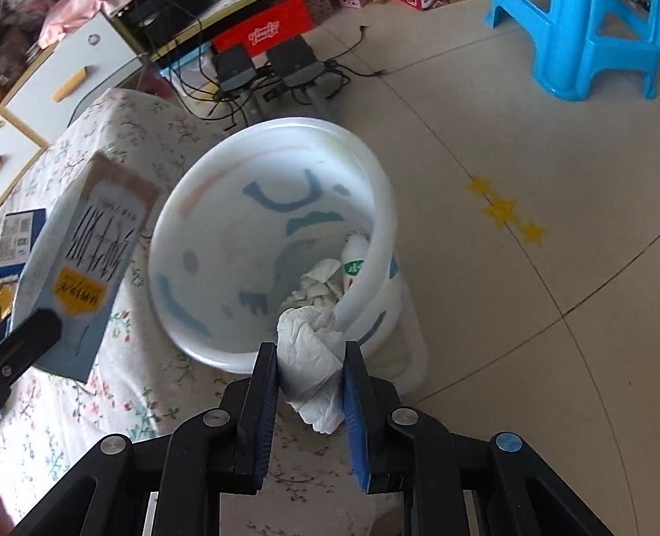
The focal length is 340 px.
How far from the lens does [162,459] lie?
0.064 m

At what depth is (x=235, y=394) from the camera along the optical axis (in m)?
0.088

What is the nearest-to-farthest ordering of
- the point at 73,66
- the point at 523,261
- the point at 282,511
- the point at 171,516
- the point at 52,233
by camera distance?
the point at 171,516
the point at 52,233
the point at 282,511
the point at 523,261
the point at 73,66

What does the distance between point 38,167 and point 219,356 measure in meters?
0.475

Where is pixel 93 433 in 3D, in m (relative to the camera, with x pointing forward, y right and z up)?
(0.183, -0.168, -0.121)

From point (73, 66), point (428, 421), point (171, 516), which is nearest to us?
point (171, 516)

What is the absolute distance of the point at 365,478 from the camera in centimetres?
6.6

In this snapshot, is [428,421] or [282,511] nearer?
[428,421]

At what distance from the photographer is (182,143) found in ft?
1.465

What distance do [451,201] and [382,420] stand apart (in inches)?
19.78

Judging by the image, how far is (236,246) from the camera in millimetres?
334

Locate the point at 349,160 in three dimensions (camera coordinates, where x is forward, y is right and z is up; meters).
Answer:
(0.239, 0.015, 0.077)

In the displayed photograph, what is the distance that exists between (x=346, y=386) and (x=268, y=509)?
0.158 m

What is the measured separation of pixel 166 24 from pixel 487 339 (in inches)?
36.39

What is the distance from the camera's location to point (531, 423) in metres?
0.378

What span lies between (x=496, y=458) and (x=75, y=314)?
18.5 cm

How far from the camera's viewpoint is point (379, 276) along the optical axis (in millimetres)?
185

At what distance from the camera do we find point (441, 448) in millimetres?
67

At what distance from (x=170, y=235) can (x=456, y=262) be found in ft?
1.289

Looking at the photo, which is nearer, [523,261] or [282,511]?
[282,511]

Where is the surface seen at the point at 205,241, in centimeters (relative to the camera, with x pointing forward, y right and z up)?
(29.6, -11.2, 2.4)

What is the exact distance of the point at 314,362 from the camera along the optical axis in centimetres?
10.4

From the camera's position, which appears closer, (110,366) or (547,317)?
(110,366)
